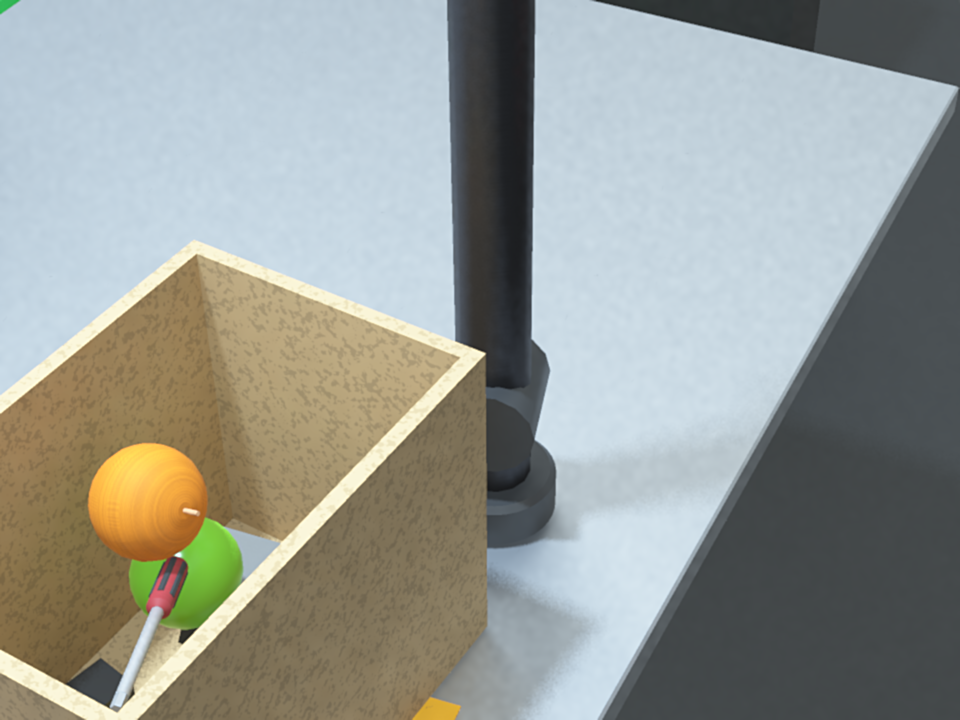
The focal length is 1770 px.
how much behind the screwdriver at (157, 610) is the surface at (265, 443)
Give it in mm.

188 mm

Range to the surface at (269, 707)? Give it in mm.

874 mm

What distance separates the surface at (943, 428) from the camera? Give it in mm.

2476 mm

Find the distance between the surface at (369, 592) and the camera. Give it in mm.

930 mm

At what distance from the camera does the surface at (126, 536) appear? Give it in mm.

916 mm

What's the camera-distance offset of the surface at (704, 584) beyond the surface at (634, 320)? Give it in mm.

928 mm

